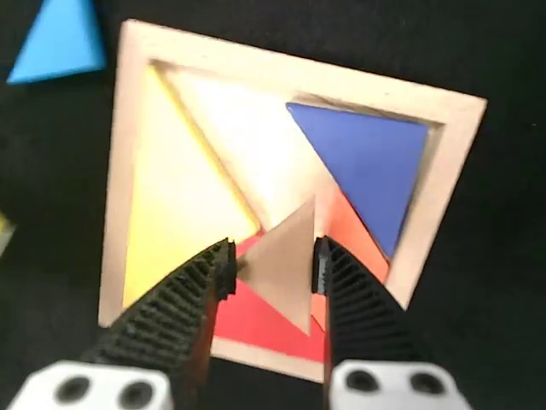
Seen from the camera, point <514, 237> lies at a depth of 15 centimeters.
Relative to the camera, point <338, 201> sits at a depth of 15 centimeters.
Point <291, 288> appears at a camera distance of 12 centimeters.
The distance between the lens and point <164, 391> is 7 centimeters.
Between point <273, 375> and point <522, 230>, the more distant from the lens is point <273, 375>.
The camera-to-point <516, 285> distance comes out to 15 centimeters.
